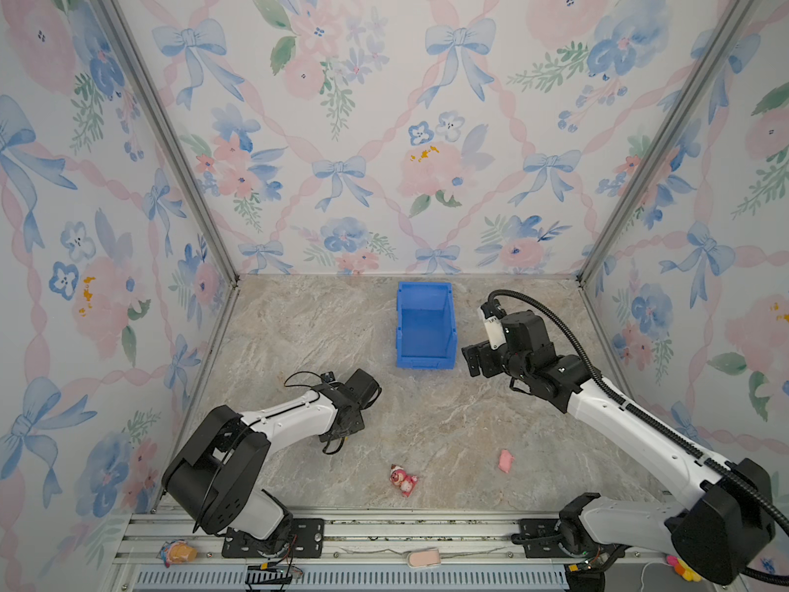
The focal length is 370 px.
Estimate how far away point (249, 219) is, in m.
1.09
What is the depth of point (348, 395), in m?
0.72
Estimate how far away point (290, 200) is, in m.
1.04
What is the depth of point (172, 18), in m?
0.73
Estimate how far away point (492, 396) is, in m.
0.96
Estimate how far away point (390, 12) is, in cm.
72.9
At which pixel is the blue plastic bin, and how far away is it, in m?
(419, 304), 1.109 m
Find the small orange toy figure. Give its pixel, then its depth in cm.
(178, 551), 71.4 cm
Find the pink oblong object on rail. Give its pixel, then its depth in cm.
(424, 558), 71.3 cm
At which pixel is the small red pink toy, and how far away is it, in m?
(407, 482), 0.795 m
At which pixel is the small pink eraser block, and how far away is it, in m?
(506, 460), 0.837 m
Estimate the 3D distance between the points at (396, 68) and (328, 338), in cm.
69.2
